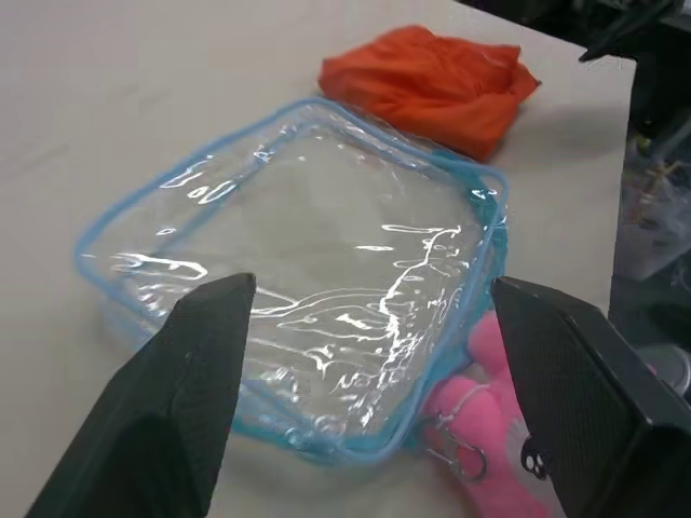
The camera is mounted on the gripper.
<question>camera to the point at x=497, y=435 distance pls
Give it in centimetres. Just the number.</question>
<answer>17.0</answer>
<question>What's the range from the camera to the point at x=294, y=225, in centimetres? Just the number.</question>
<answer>27.0</answer>
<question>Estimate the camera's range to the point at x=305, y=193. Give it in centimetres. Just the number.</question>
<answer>28.7</answer>
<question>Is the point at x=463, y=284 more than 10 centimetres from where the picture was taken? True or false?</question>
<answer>true</answer>
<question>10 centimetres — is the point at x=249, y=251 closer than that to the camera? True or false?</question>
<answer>false</answer>
